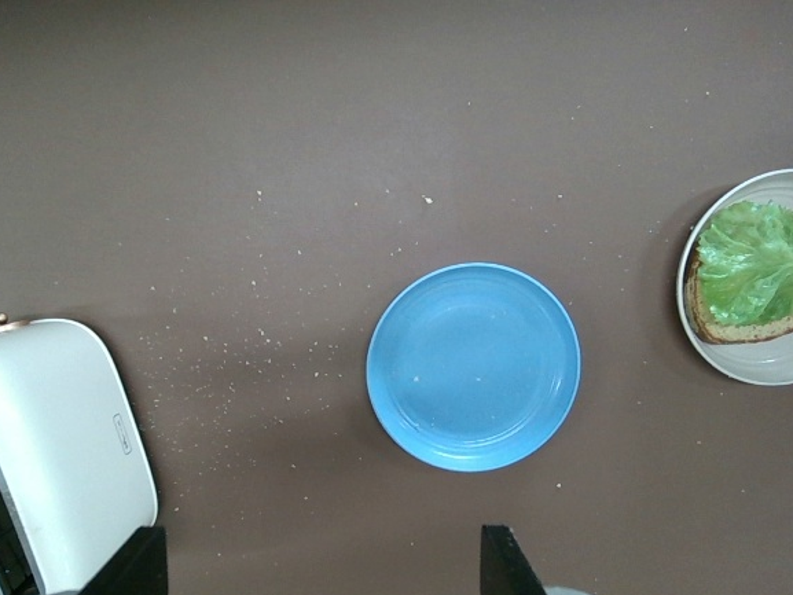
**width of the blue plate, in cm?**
Roughly 19.9 cm

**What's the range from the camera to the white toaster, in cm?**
Roughly 37.6 cm

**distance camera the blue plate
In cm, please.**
Roughly 50.8 cm

